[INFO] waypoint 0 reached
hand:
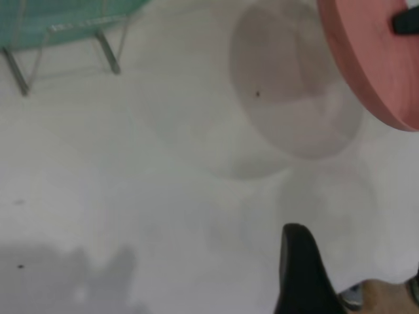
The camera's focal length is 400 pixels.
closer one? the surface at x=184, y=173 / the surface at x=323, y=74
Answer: the surface at x=184, y=173
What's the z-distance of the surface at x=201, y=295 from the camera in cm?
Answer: 38.0 centimetres
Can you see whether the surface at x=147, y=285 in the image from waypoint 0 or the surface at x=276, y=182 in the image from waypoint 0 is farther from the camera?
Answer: the surface at x=276, y=182 in the image from waypoint 0
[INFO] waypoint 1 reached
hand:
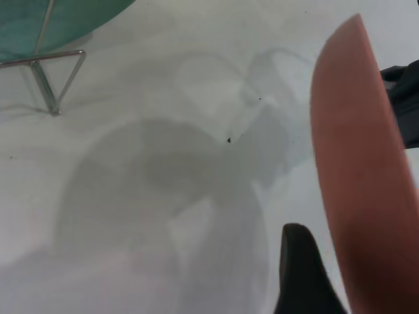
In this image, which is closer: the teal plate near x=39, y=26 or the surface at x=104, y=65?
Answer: the teal plate near x=39, y=26
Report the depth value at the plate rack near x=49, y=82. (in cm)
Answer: 29.8 centimetres
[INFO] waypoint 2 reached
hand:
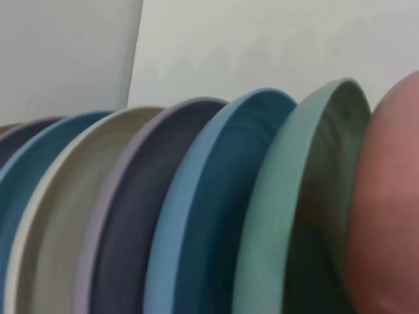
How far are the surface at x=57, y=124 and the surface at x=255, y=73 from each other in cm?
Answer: 19.9 centimetres
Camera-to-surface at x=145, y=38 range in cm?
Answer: 42.1 centimetres
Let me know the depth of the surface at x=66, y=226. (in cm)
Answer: 19.7 centimetres
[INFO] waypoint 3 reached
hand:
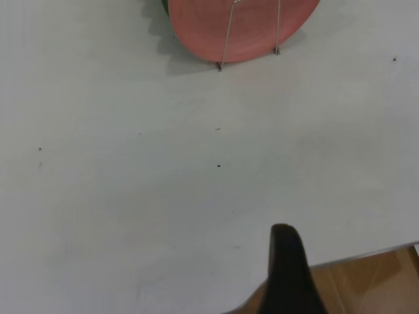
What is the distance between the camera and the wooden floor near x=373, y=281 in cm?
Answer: 42.2 centimetres
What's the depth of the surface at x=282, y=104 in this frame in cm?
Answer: 51.5 centimetres
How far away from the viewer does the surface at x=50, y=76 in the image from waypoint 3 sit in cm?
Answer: 53.3 centimetres
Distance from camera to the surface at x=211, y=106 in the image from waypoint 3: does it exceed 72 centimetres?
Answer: no
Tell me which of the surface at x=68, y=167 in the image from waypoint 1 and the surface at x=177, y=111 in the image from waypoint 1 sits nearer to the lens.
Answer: the surface at x=68, y=167 in the image from waypoint 1
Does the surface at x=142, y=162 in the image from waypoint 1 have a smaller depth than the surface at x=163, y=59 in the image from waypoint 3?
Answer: yes
